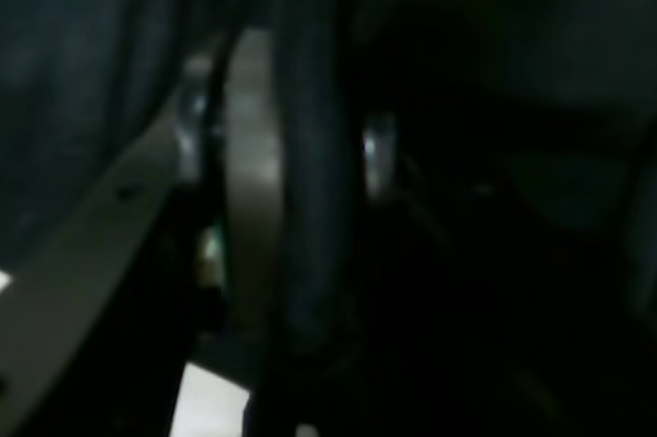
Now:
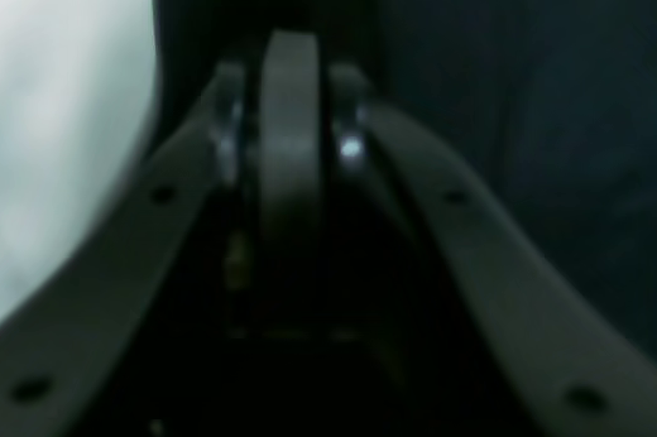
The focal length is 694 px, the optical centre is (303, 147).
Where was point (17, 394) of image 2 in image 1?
on the gripper
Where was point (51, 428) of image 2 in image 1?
on the gripper
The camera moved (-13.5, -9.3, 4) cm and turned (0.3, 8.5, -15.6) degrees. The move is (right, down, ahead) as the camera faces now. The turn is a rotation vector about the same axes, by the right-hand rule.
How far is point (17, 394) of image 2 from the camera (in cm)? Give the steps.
Same point in image 1: it moves with the camera, so can't triangulate
Depth by eye ~ 5.8 cm
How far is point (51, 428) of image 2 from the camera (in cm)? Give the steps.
Same point in image 1: it moves with the camera, so can't triangulate
Depth by eye ~ 5.4 cm
